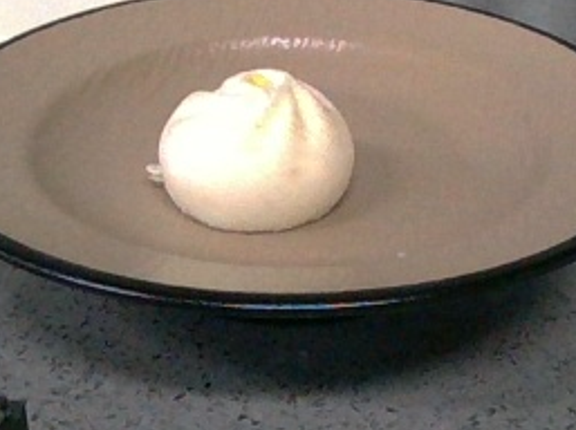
Input: In three-dimensional space, how far apart are the point at (137, 251) and the bun at pixel (252, 153)? A rough figure will do.
Output: 5 centimetres or so.
Input: Find a plate and give the pixel.
Output: (525, 162)
